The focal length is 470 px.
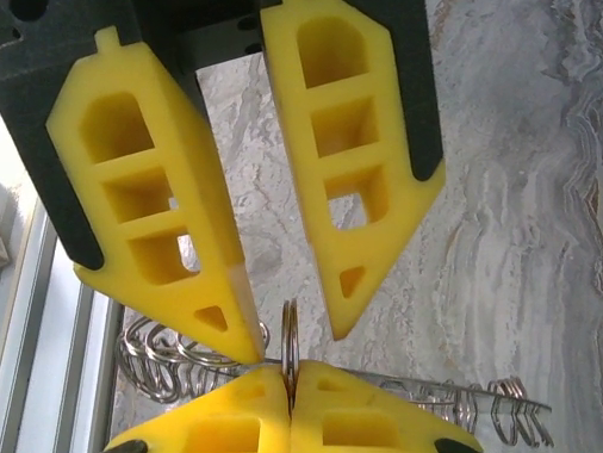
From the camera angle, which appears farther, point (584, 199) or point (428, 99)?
point (584, 199)

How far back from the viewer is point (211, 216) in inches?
3.24

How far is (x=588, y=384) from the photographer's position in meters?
0.225

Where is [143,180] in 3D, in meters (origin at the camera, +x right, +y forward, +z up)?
(-0.028, 0.080, 0.008)

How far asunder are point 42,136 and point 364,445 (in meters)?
0.071

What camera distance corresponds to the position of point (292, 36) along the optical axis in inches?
2.82

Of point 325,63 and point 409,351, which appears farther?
point 409,351

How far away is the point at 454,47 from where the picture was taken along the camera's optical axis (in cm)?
30.2

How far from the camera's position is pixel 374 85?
75mm

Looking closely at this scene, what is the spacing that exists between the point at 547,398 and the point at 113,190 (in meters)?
0.226

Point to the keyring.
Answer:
(290, 337)

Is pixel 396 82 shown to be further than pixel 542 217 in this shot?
No

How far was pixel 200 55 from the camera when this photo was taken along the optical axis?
0.118 meters

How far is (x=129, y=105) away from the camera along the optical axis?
0.250 feet

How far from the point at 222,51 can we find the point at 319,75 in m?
0.048

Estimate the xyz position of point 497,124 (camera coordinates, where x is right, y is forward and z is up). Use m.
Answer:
(0.117, 0.279, 0.061)

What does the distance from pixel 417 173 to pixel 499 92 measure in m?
0.242

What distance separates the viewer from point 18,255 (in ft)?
0.886
